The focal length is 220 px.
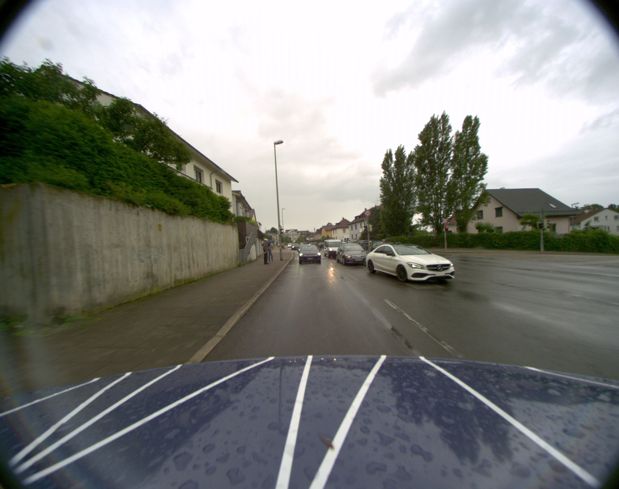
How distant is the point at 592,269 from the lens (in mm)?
10212

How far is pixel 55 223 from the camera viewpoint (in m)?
4.18

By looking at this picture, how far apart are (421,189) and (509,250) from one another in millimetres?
11490

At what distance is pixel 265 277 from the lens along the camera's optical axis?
10462 millimetres

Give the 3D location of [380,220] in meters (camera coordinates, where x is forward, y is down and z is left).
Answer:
(39.76, -4.73, -12.82)

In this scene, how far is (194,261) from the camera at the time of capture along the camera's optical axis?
908 centimetres

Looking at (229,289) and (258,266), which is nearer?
(229,289)

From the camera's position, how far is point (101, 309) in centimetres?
497

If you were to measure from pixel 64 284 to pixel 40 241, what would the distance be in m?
0.91

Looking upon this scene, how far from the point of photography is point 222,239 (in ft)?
39.8

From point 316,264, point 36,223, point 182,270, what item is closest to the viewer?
point 36,223

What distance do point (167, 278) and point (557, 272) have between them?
1592 centimetres

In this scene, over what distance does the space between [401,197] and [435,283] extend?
96.9ft

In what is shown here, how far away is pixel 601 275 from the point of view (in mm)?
8688

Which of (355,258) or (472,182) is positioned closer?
(355,258)

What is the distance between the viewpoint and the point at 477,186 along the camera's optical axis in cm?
2339

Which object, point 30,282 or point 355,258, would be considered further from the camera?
point 355,258

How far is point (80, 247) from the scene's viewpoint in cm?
459

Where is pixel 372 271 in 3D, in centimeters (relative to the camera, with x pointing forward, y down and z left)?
(1047, 120, -296)

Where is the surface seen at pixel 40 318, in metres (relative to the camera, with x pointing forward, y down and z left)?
(3.95, 1.30, 4.91)

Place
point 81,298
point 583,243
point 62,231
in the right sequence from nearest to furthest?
point 62,231
point 81,298
point 583,243

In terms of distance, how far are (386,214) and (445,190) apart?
9.55 metres

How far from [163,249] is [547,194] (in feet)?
161
